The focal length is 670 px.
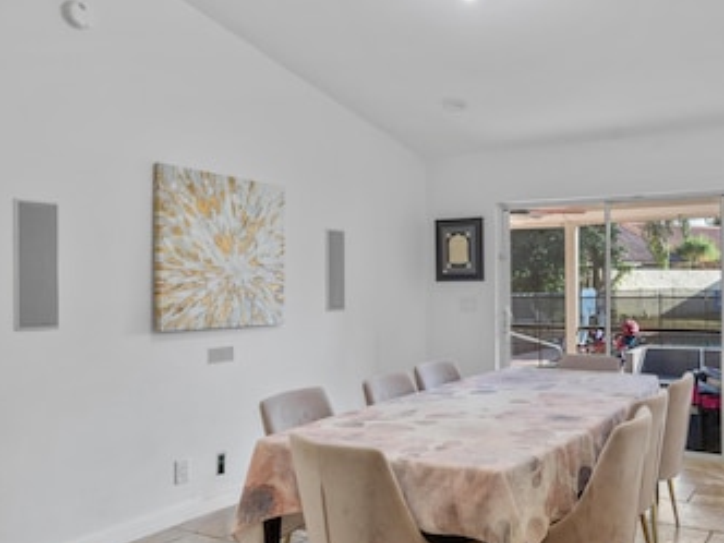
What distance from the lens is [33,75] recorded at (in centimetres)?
344

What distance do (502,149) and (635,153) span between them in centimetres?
114

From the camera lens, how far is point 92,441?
11.8ft

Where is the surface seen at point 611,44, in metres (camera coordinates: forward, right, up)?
(3.71, 1.44, 1.31)

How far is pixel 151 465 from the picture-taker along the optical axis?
12.6ft

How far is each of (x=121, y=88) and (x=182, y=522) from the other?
2356 mm

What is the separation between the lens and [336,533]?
1957 millimetres

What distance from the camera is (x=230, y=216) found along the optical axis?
4.23 m

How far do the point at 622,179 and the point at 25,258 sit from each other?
3916 millimetres

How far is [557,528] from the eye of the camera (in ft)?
6.93

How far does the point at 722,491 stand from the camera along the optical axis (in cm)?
380

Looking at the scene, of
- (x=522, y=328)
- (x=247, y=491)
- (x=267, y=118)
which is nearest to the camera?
(x=247, y=491)

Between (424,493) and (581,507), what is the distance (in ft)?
1.77

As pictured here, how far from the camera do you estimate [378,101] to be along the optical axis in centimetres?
503

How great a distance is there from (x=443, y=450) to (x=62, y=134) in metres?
2.47

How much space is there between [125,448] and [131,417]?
158 millimetres

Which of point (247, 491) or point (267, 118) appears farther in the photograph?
point (267, 118)

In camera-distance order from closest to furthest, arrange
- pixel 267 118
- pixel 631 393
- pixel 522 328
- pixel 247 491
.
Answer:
pixel 247 491 < pixel 631 393 < pixel 267 118 < pixel 522 328

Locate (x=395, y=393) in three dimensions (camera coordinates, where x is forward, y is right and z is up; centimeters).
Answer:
(364, 20, -67)

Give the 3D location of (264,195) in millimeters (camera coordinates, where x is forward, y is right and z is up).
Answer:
(4451, -574, 473)

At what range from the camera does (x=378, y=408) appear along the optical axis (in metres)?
2.94

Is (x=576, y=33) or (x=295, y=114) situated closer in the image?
(x=576, y=33)

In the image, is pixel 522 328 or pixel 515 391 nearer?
pixel 515 391
